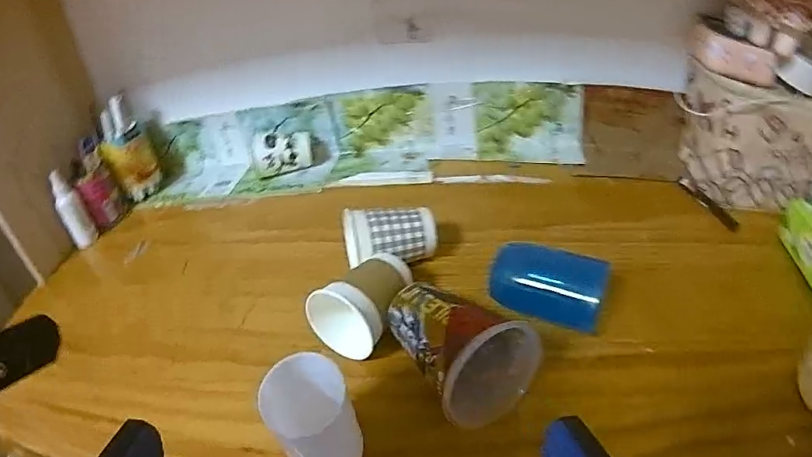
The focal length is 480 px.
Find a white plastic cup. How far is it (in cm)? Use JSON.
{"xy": [306, 409], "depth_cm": 29.6}
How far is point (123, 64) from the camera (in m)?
0.668
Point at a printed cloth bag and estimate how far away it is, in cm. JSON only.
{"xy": [754, 146], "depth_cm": 39.9}
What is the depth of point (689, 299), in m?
0.384
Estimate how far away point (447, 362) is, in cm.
31.6
